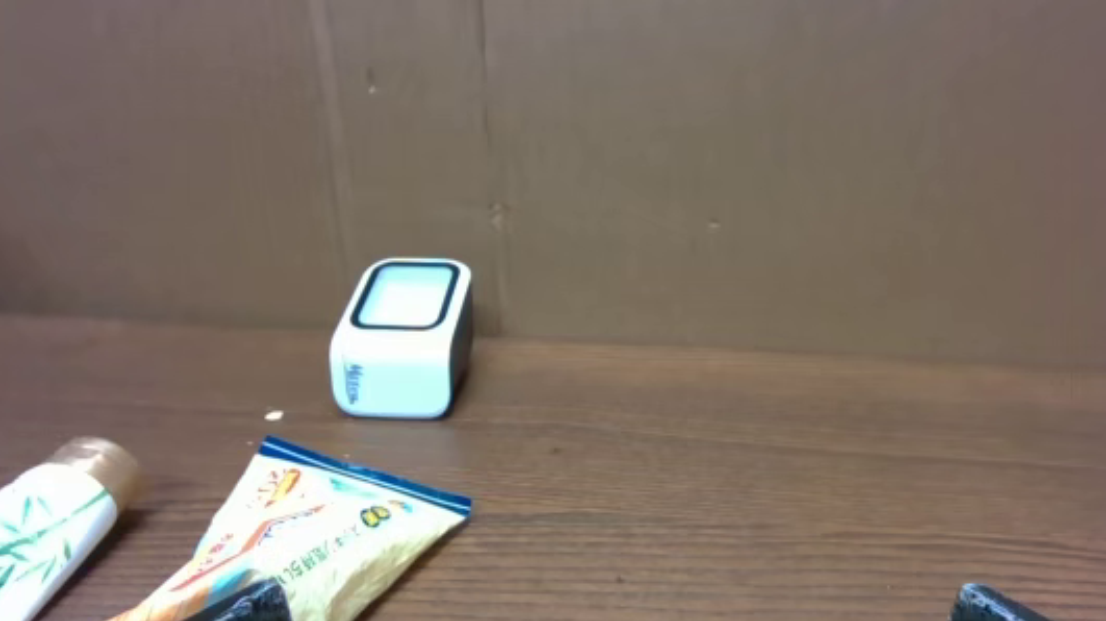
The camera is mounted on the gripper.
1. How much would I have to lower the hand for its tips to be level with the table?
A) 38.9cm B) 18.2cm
B
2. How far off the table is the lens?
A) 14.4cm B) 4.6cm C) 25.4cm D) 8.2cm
C
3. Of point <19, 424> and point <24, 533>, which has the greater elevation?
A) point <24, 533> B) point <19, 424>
A
